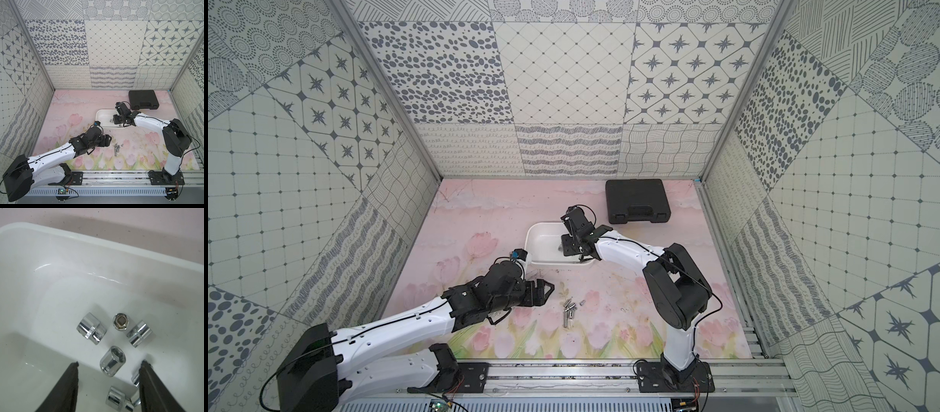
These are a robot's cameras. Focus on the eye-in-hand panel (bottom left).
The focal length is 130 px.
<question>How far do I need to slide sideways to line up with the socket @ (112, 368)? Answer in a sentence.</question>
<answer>The side offset from the fingertips to the socket @ (112, 368) works out to 0.6 centimeters to the right.</answer>
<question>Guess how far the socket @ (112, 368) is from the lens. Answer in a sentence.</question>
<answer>From where the picture was taken, the socket @ (112, 368) is about 15.0 centimeters away.</answer>
